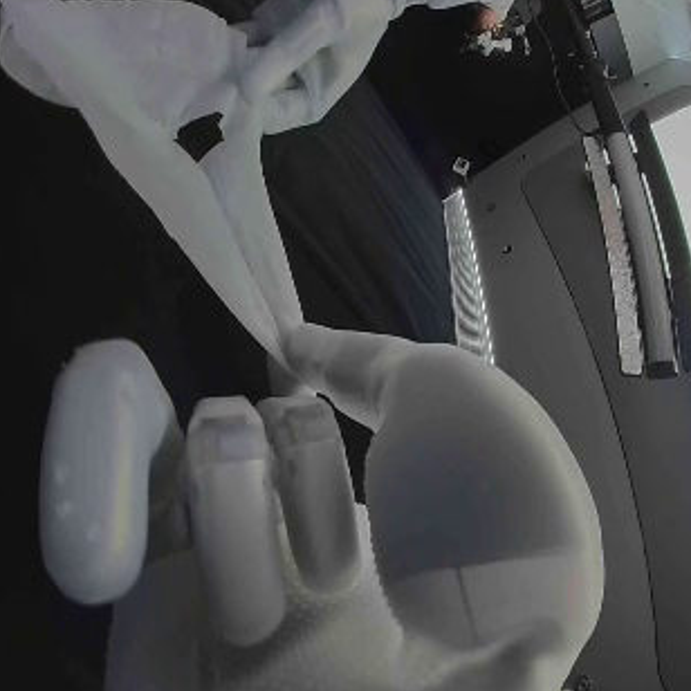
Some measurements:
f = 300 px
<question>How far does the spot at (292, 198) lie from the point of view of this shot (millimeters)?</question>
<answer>954 millimeters</answer>
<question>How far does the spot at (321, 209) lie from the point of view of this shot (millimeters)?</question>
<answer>1065 millimeters</answer>
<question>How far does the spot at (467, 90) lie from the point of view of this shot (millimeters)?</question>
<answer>2217 millimeters</answer>
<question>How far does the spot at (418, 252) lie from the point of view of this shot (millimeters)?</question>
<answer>1697 millimeters</answer>
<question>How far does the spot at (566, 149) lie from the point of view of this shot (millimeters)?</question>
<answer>1869 millimeters</answer>
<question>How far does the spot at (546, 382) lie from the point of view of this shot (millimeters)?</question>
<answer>1292 millimeters</answer>
